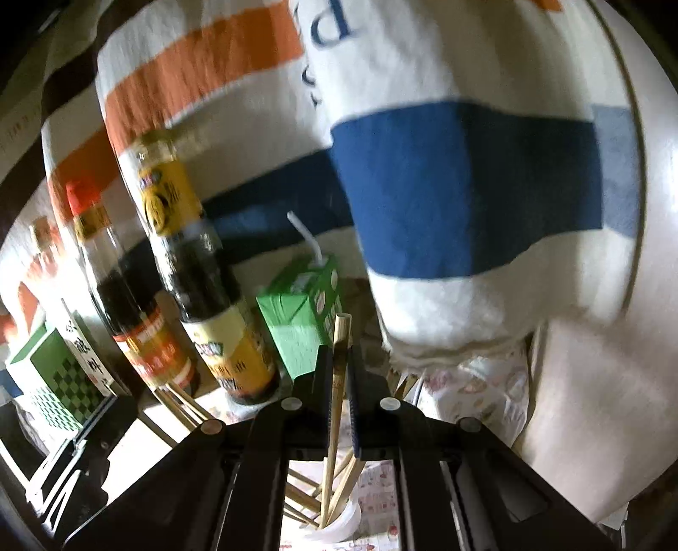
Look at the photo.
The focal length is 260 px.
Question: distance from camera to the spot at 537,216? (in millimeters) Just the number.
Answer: 95

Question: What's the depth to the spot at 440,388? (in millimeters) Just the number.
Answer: 204

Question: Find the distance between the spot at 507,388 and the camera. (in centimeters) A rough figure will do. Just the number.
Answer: 20

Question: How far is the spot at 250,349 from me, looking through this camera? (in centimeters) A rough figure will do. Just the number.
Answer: 20

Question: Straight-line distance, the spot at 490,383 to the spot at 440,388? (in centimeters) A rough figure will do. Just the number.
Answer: 5

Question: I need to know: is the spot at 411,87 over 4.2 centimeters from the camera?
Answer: yep

